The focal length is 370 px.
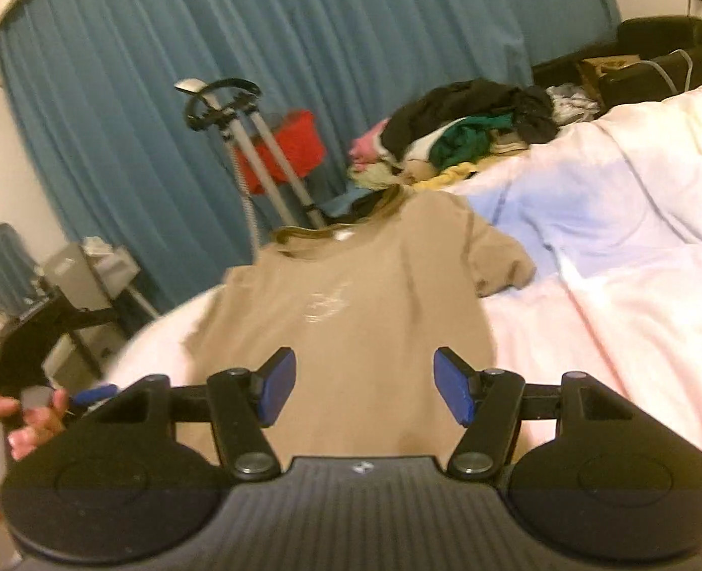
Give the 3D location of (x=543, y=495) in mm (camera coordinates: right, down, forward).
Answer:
(30, 33, 46)

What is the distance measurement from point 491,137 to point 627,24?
3.372 ft

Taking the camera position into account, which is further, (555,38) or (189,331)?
(555,38)

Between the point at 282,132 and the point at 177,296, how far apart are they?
45.81 inches

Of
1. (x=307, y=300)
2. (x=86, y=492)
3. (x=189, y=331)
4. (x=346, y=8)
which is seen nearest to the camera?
(x=86, y=492)

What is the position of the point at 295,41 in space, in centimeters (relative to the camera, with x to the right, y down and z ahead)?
(-23.4, -98.7, 127.8)

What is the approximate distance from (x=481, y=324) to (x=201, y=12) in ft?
5.35

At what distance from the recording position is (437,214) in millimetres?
447

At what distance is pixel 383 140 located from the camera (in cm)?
117.8

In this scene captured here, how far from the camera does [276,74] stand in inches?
53.55

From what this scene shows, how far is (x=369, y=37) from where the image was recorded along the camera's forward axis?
1297 mm

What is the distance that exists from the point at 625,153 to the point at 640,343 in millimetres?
320

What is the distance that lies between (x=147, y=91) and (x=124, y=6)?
46.4 cm

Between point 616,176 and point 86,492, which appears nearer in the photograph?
point 86,492

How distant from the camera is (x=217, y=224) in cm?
170.2

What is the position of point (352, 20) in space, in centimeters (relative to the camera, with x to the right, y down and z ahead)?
(-0.5, -108.0, 125.9)

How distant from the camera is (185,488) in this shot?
49mm

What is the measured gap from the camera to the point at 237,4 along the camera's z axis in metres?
1.17

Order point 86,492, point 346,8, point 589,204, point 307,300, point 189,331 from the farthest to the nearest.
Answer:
point 346,8 > point 189,331 > point 307,300 > point 589,204 > point 86,492

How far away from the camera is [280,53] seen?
4.315ft

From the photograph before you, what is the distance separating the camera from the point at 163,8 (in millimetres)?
1130

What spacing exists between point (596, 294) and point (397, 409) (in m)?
0.20

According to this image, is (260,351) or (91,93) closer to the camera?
(260,351)
